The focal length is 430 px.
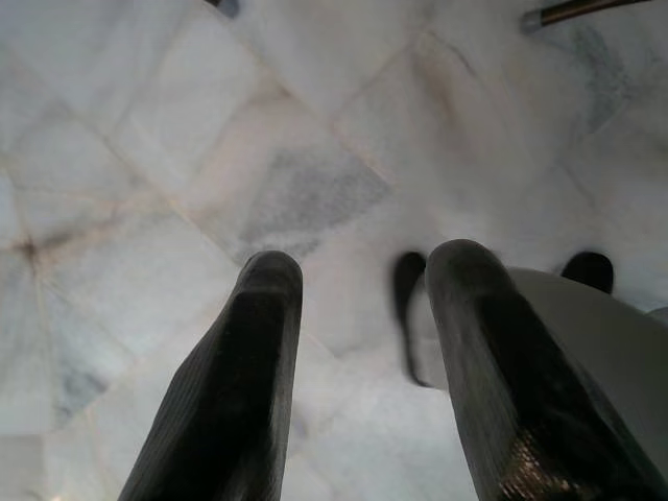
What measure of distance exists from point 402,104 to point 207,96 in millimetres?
295

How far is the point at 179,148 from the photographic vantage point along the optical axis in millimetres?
649

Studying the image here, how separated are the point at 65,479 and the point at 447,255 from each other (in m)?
0.87

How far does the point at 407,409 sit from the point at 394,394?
0.03m

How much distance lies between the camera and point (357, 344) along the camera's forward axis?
0.65 metres

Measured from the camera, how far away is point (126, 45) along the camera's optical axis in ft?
2.15

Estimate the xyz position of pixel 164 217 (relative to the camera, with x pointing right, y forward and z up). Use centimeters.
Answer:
(-27.0, 65.9, 5.0)

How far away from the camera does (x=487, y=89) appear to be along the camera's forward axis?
61.1 cm

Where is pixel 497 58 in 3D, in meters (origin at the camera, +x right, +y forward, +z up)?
(0.230, 0.607, 0.275)

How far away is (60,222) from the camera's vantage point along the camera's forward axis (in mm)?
675

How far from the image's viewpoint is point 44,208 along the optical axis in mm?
675

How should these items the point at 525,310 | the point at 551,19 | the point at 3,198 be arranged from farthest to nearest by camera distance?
the point at 3,198 > the point at 551,19 > the point at 525,310

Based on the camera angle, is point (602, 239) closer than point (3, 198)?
Yes

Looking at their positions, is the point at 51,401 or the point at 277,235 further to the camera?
the point at 51,401

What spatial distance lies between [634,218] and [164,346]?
0.73 m

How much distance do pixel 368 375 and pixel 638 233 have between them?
0.44 meters

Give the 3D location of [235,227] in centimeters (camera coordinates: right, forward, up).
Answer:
(-15.6, 65.0, 3.5)

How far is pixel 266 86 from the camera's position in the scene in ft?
2.09

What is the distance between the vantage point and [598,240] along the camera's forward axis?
0.61 m

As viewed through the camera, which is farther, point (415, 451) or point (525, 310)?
point (415, 451)

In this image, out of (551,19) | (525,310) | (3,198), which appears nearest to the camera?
(525,310)

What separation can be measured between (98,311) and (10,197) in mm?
231

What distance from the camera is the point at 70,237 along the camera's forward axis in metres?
0.68
